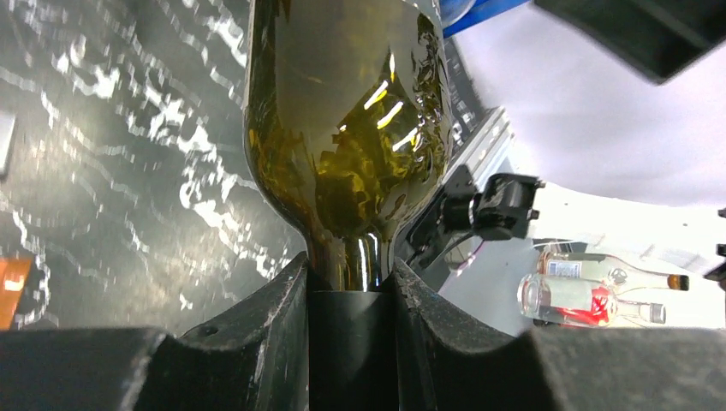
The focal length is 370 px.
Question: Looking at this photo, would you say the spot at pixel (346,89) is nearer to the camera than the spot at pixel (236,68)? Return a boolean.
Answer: True

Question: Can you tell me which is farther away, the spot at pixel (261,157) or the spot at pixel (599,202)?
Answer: The spot at pixel (599,202).

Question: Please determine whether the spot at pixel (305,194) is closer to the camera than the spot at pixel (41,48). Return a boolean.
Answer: True

